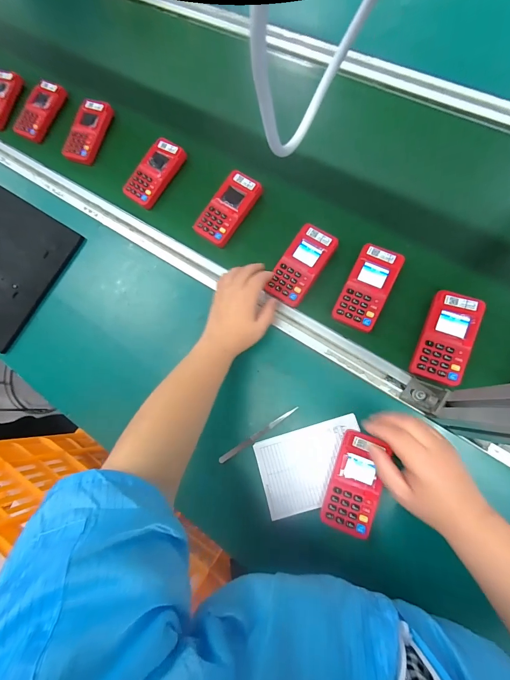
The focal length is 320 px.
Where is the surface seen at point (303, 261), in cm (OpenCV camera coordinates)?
(7.4, -12.0, 49.1)

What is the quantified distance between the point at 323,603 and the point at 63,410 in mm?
474

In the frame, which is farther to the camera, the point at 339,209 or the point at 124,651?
the point at 339,209

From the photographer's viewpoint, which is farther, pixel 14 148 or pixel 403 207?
pixel 14 148

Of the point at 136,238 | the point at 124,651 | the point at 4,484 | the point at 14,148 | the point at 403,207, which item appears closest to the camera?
the point at 124,651

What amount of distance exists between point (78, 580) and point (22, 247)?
58.3 cm

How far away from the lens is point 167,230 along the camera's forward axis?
56.2 centimetres

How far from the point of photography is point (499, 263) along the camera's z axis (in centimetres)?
45.7

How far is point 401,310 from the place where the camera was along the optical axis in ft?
1.718

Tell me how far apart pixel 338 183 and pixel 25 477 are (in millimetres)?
645

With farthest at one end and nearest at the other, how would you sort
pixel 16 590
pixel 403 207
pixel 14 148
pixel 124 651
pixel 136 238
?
pixel 14 148
pixel 136 238
pixel 403 207
pixel 16 590
pixel 124 651

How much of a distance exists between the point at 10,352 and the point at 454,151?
82.5cm

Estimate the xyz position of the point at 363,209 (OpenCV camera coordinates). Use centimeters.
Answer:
(17.9, -21.4, 52.8)

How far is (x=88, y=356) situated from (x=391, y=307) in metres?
0.506

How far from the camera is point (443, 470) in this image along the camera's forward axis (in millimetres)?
299

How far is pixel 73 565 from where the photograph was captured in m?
0.199

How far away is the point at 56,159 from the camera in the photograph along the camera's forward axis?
0.612 meters

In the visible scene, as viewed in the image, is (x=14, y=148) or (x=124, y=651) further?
(x=14, y=148)

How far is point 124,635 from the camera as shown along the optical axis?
17.8 cm

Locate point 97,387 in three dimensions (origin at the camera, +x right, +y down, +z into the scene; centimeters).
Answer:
(-25.7, 7.7, 52.8)

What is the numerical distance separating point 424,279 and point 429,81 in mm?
324

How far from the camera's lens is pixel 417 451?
30.7 cm

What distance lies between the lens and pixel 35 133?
60.9 centimetres
